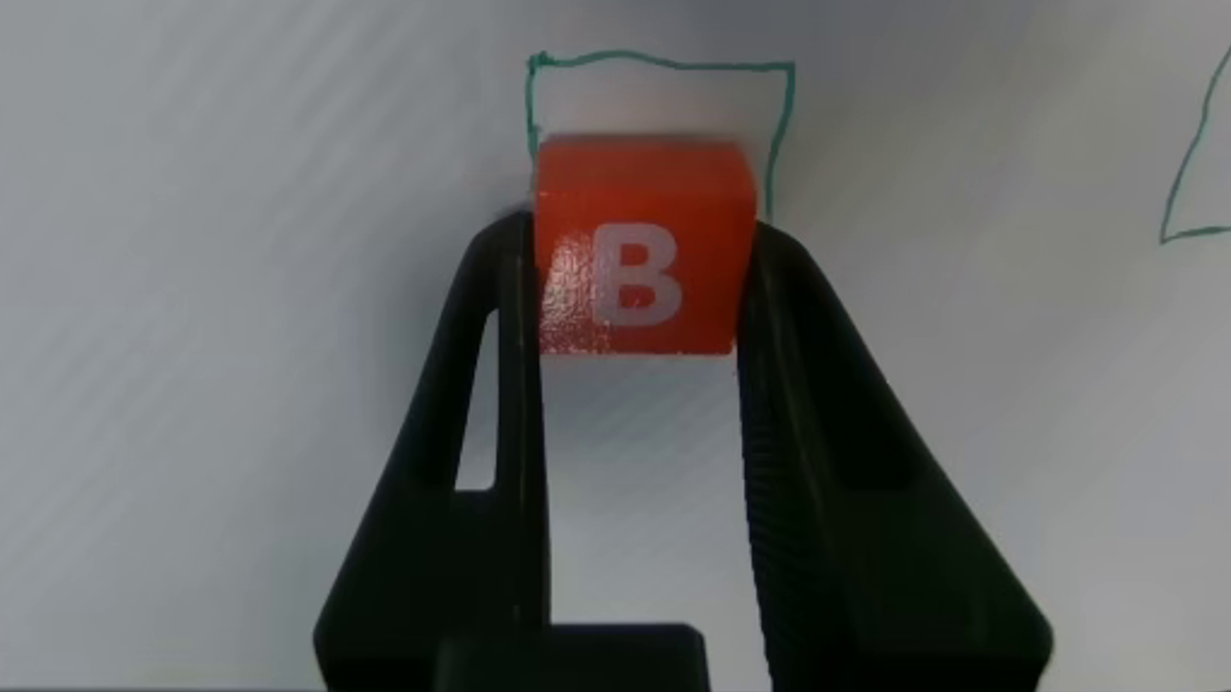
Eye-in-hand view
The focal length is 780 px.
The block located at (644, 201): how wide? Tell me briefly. 3.0 cm wide.
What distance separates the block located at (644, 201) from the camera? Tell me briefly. Looks like 10.6 cm.
